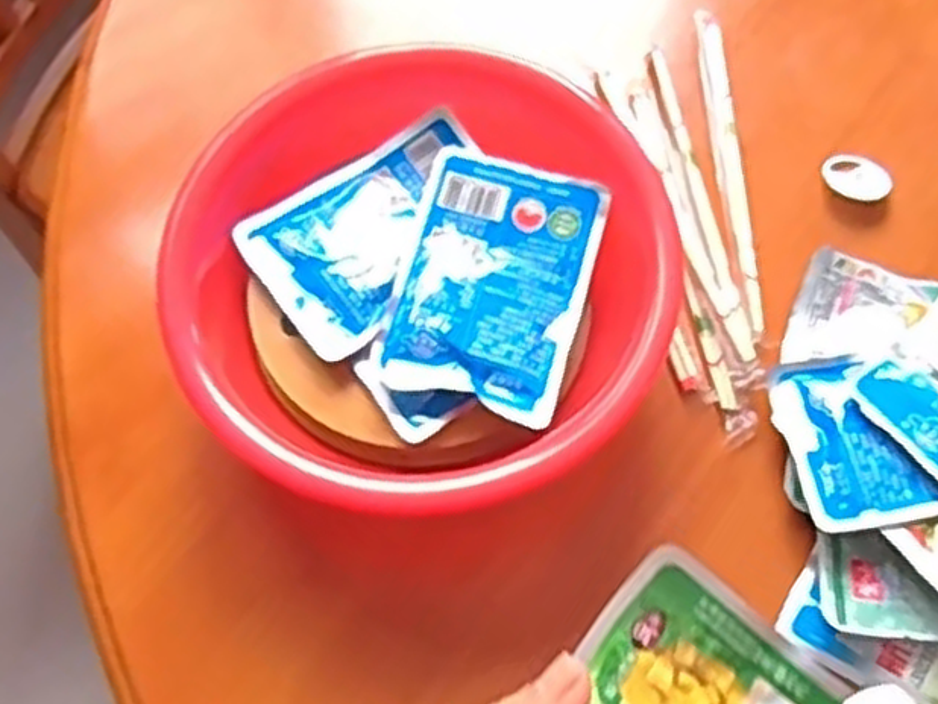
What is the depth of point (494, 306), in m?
0.488
